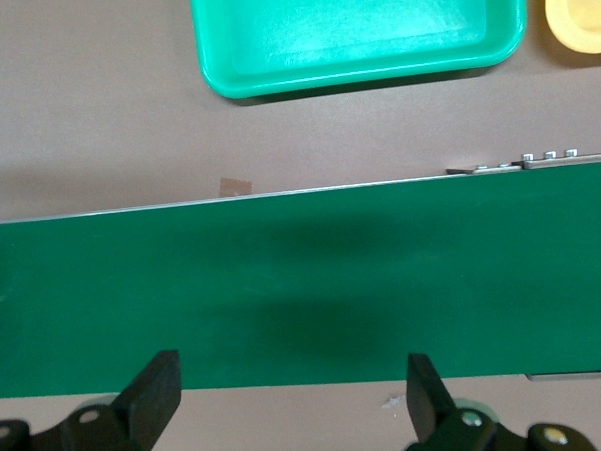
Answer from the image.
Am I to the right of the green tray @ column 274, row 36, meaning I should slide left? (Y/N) Y
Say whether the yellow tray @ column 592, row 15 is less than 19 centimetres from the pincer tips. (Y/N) N
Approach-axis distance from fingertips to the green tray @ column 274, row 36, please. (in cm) 18.3 centimetres
